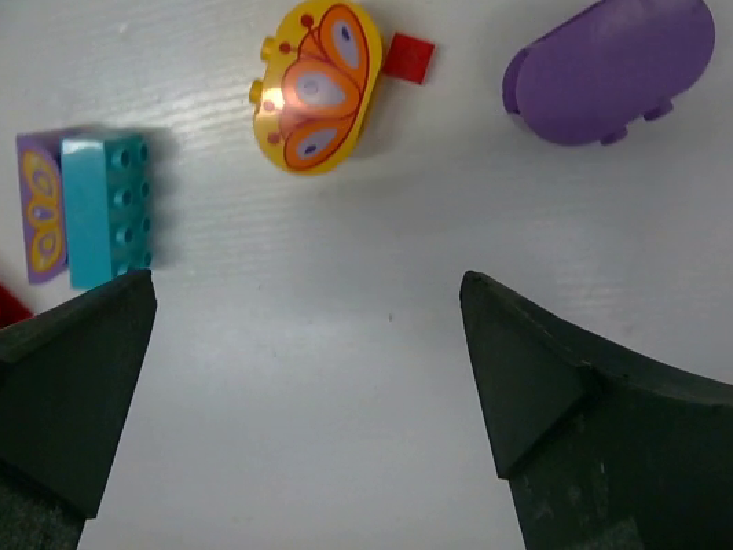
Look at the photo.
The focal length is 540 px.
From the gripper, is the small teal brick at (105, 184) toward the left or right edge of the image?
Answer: left
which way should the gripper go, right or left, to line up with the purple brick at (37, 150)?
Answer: left
